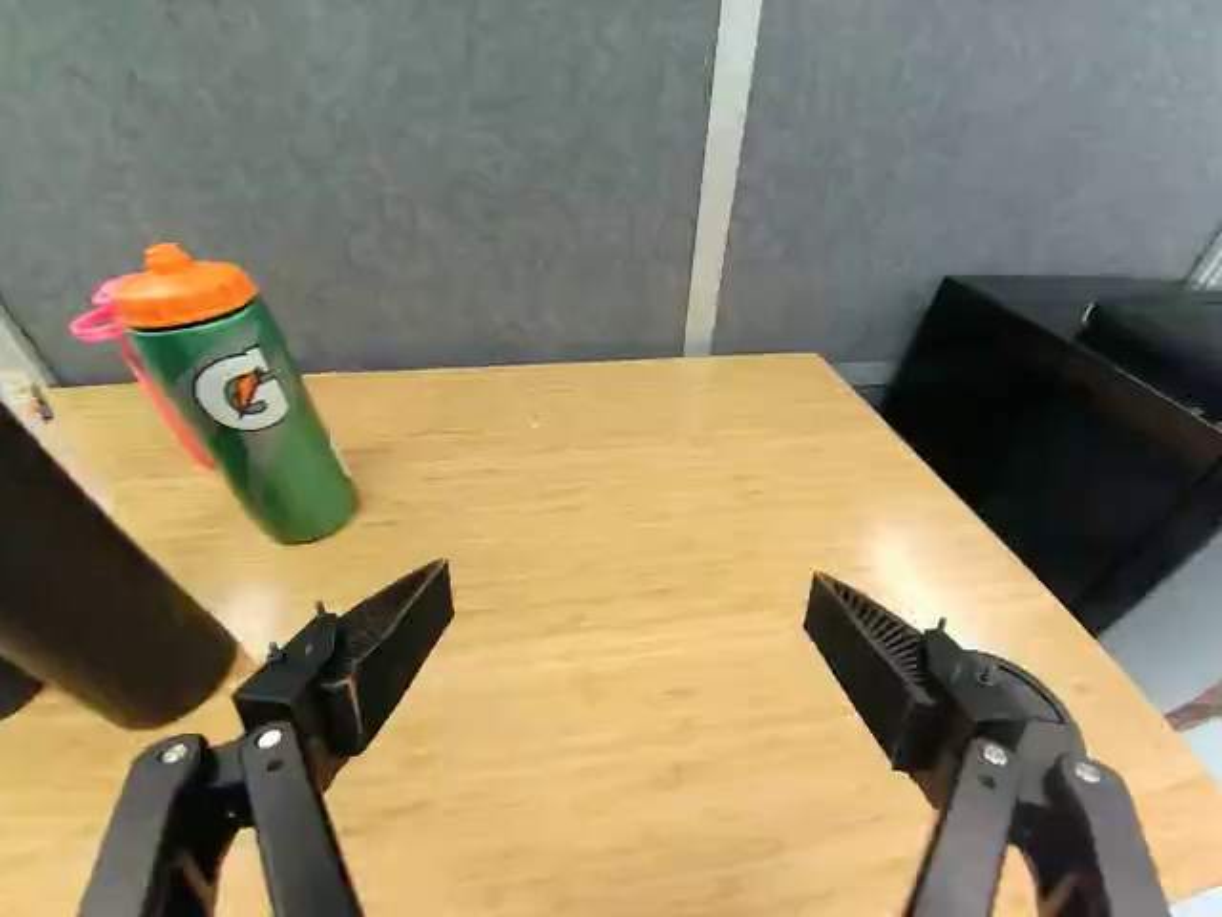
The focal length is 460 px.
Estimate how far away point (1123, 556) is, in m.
0.441
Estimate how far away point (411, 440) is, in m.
0.487
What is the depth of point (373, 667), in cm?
12.8
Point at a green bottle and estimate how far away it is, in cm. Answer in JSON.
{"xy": [205, 335], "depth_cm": 26.5}
